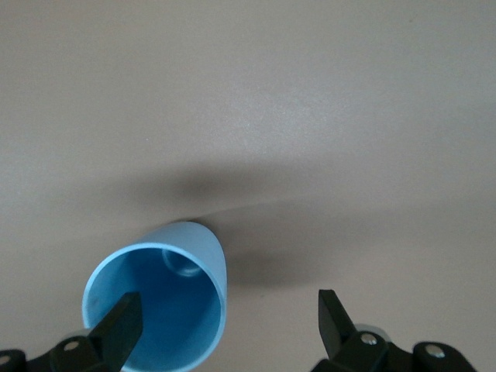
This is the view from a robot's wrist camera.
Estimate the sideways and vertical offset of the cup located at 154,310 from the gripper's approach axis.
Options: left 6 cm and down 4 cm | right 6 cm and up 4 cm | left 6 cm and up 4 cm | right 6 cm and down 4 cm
left 6 cm and down 4 cm
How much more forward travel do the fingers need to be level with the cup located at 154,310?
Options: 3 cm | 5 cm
5 cm
